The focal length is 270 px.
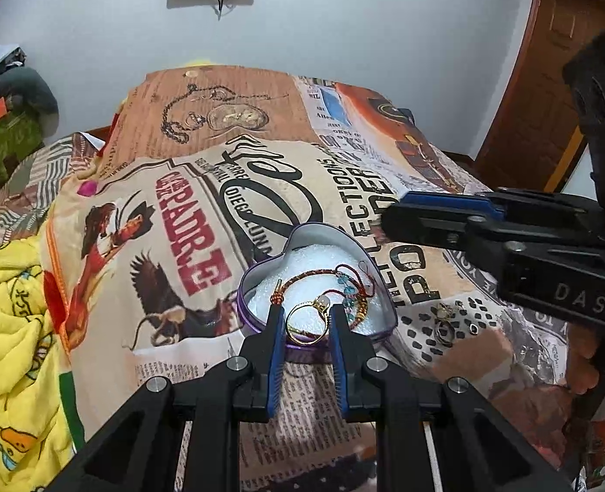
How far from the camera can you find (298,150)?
0.354 metres

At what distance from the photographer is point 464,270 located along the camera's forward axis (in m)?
0.260

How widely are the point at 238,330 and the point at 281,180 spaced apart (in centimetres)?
15.7

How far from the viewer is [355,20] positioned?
3.314 ft

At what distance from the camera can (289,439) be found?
0.124 metres

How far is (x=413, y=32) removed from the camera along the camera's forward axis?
108.6 cm

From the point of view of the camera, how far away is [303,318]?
0.160 metres

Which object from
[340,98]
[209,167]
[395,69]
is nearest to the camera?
[209,167]

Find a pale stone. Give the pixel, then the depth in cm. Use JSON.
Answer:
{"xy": [308, 320], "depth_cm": 16.0}

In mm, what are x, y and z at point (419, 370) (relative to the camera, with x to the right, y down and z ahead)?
(85, 92, 168)

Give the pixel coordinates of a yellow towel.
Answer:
[4, 314]

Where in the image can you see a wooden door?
(542, 75)

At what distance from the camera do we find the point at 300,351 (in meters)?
0.149

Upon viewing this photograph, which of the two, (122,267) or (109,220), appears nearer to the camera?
(122,267)

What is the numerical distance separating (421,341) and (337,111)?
1.872 feet

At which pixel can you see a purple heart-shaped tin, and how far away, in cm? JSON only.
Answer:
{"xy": [290, 245], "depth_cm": 19.3}

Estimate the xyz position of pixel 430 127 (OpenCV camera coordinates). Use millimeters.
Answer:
(928, -868, 1646)

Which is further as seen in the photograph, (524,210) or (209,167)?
(209,167)

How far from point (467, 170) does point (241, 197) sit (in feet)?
7.353

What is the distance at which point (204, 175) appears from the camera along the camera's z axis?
0.272m

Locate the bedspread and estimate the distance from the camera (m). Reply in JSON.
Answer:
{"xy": [264, 149], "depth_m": 0.333}

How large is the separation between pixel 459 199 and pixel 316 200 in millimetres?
151
